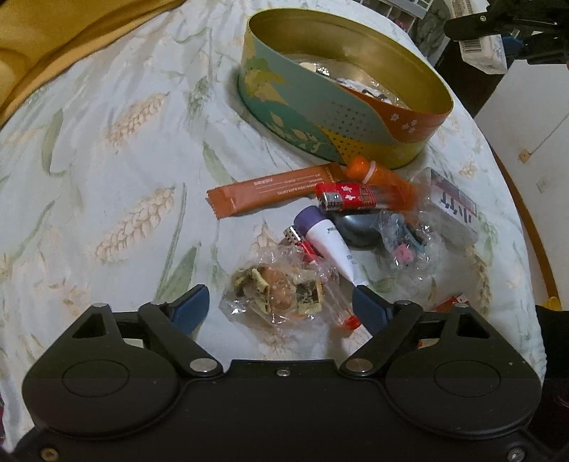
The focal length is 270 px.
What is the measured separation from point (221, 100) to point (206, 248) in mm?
168

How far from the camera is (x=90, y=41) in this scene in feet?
0.828

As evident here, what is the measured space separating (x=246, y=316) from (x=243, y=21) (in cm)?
49.7

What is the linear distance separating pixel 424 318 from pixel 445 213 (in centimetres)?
17.6

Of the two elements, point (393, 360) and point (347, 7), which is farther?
point (347, 7)

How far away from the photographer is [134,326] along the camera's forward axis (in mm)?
83

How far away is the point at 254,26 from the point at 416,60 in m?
0.244

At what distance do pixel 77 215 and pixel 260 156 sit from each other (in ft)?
0.532

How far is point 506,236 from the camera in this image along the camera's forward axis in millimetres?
281

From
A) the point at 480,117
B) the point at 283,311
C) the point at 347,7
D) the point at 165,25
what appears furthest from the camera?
the point at 480,117

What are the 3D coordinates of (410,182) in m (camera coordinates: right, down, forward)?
(0.141, -0.050, 0.267)

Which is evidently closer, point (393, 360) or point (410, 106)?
point (393, 360)

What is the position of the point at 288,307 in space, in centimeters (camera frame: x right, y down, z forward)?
(0.5, 5.0, 16.4)

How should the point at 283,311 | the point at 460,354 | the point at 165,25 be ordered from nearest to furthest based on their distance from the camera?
the point at 460,354 → the point at 283,311 → the point at 165,25

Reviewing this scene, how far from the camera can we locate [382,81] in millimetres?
369

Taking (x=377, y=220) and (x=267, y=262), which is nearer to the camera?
(x=267, y=262)

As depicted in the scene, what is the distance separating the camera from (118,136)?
20.0 cm

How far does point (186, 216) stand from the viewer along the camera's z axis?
0.183 metres

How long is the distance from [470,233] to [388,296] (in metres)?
0.124

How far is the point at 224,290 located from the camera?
16.5 cm

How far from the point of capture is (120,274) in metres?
0.148

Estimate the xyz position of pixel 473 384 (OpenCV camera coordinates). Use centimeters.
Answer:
(4.7, 3.8, 4.4)

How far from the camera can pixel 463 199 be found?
0.787ft
